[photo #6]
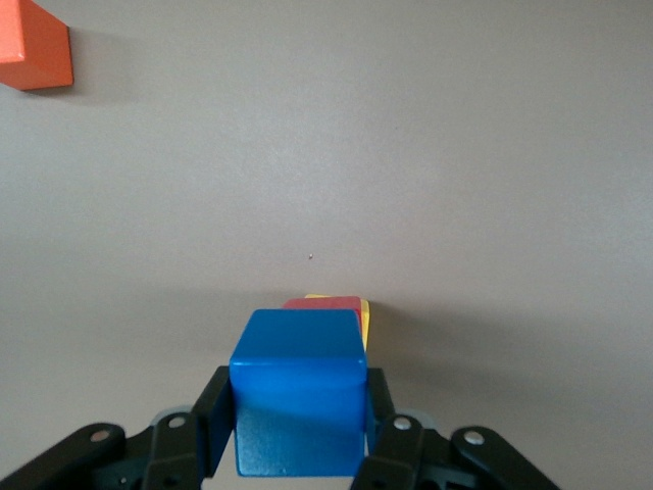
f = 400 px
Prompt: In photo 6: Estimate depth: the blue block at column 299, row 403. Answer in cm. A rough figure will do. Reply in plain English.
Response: Depth: 14 cm.

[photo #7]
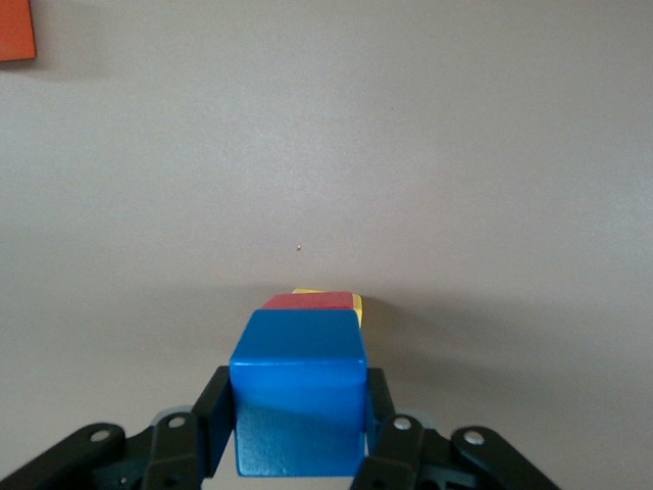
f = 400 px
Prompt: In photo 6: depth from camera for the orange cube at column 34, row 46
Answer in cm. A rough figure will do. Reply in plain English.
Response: That's 29 cm.

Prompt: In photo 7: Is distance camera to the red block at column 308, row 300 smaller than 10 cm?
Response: No

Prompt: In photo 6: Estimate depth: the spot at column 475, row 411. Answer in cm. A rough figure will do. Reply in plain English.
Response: Roughly 31 cm.

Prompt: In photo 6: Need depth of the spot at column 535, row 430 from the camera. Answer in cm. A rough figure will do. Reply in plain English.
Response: I'd estimate 31 cm.

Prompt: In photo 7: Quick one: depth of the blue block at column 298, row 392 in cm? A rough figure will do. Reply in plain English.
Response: Depth: 14 cm.

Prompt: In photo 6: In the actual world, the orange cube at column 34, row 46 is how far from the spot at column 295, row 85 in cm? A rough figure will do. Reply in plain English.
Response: Around 19 cm.

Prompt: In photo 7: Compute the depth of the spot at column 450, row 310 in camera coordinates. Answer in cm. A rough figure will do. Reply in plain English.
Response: I'd say 29 cm.

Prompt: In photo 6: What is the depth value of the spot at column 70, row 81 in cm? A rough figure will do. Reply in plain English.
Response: Looks like 32 cm.

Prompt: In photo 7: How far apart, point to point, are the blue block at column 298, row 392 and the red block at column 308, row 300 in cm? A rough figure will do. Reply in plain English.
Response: It's about 10 cm.

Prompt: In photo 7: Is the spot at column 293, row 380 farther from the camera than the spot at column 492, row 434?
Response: Yes

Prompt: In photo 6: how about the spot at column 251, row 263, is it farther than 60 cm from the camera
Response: No

